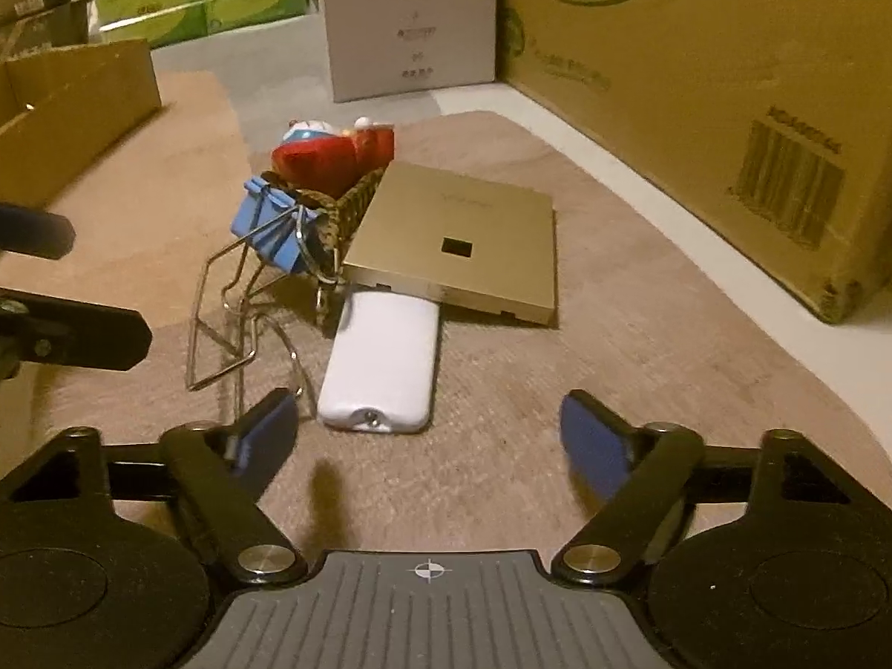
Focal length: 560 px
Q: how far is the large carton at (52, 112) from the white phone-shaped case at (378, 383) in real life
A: 12.0 inches
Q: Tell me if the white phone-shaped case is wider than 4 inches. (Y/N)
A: N
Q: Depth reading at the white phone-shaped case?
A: 7.6 inches
